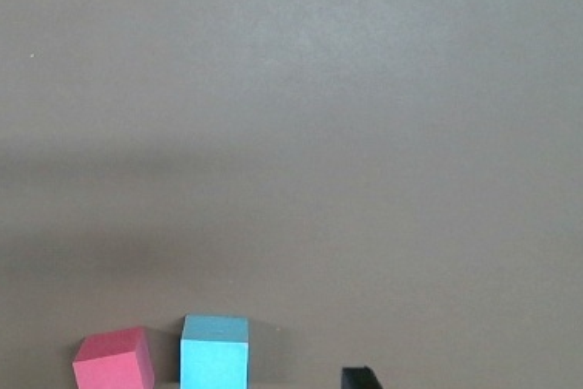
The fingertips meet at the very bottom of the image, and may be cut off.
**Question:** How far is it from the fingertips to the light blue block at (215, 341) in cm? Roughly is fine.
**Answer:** My estimate: 39 cm.

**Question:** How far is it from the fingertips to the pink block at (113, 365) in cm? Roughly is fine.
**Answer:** My estimate: 41 cm.

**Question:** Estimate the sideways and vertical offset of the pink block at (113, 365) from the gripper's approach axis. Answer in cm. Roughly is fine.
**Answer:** Aligning the claw with the pink block at (113, 365) in the gripper's frame takes 7 cm left and 17 cm down.

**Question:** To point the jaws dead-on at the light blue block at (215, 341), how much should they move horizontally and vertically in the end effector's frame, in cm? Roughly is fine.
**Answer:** The gripper should go 2 cm right and 15 cm down.

